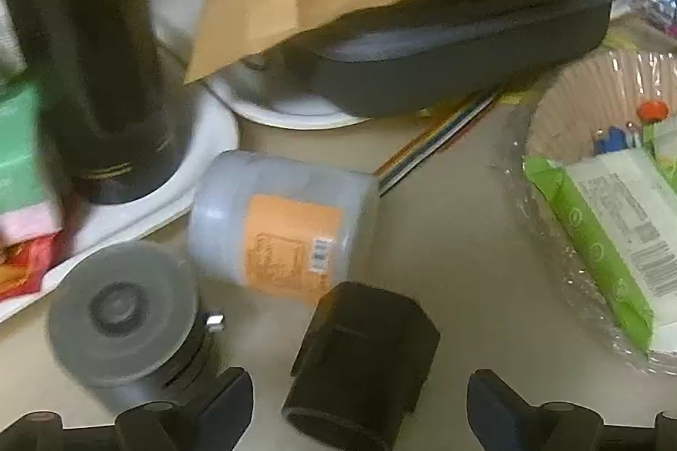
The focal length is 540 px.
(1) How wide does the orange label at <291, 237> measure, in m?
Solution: 0.033 m
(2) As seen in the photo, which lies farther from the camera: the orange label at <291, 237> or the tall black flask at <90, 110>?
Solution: The tall black flask
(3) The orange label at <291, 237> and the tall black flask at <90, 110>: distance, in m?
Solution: 0.120 m
